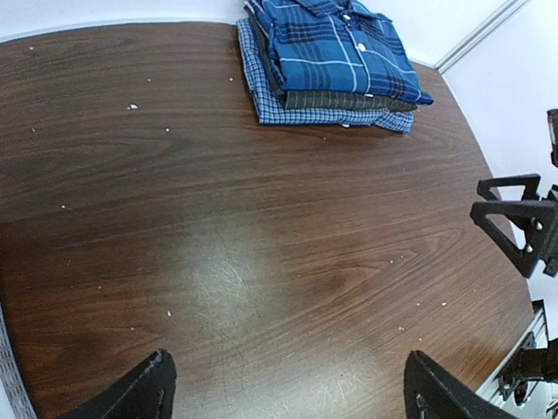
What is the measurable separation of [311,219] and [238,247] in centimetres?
9.6

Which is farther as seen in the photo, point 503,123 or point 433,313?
point 503,123

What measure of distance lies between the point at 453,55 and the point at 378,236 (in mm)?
644

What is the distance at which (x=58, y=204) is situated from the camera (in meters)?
0.235

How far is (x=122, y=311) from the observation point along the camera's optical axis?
0.234 meters

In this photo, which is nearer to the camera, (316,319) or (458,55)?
(316,319)

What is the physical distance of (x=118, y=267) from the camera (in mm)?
245

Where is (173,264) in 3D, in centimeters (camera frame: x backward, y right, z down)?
(-26.8, -10.9, 4.4)

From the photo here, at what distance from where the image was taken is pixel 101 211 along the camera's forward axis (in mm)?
253

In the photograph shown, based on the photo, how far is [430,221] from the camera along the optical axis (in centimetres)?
43.5

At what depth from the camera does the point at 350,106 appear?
1.242 ft

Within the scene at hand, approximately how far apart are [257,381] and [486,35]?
2.977 feet

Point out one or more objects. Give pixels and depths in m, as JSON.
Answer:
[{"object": "dark grey checked shirt", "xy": [349, 100], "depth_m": 0.369}]

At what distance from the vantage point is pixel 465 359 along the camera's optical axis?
1.248 ft

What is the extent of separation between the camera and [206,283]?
0.902ft

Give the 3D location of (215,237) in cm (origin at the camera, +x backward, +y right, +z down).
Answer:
(-29.4, -7.2, 2.0)

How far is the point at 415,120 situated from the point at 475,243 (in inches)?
10.41

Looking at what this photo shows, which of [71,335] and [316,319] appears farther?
[316,319]
